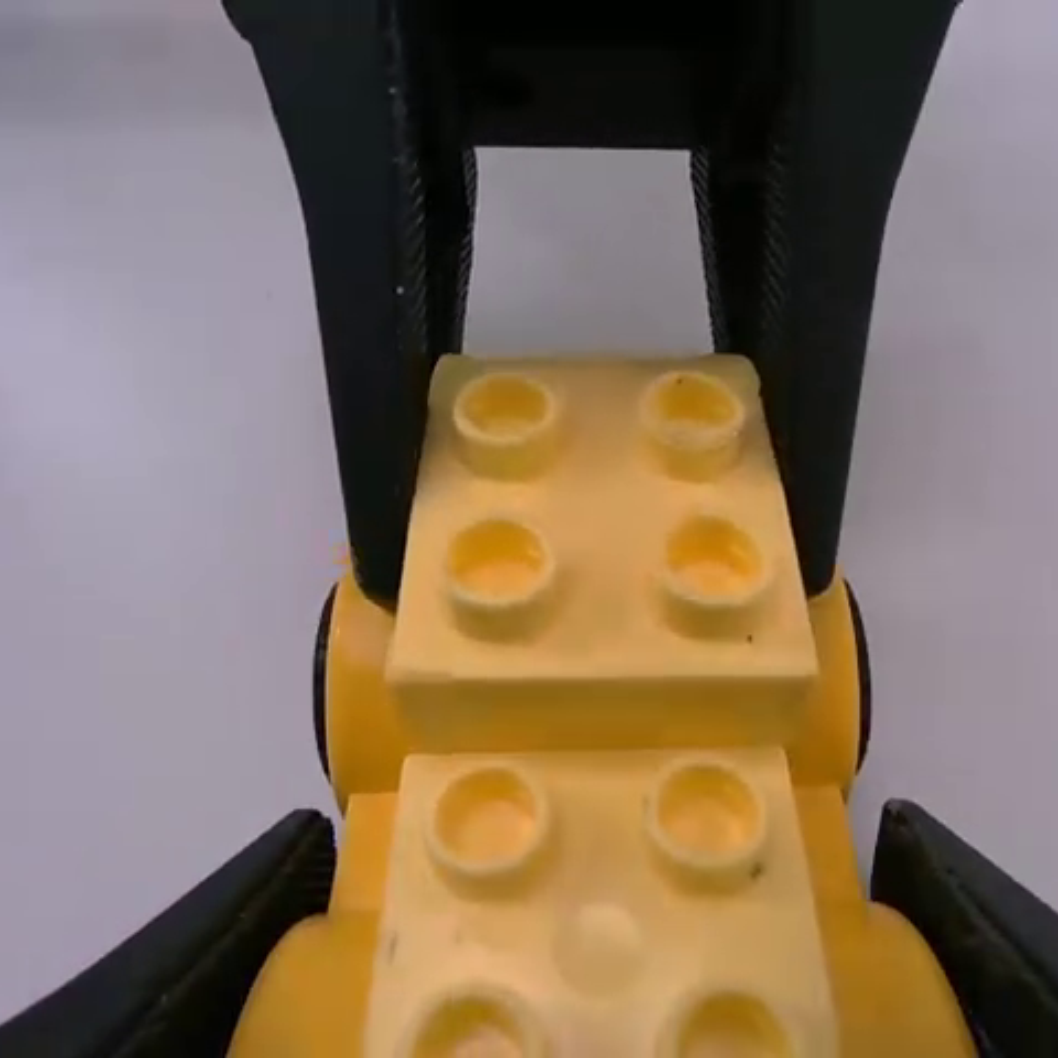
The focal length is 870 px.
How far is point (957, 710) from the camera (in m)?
0.120
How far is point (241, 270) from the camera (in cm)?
20.3
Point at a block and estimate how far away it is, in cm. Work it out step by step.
Pixel: (589, 904)
Opposite edges: (384, 903), (812, 903)
Apparent span = 812 - 384 = 428 px
Physical span ≈ 3.1 cm
Distance = focal length × physical span / apparent span = 870 × 3.1 / 428 = 6.3 cm
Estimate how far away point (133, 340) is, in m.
0.184
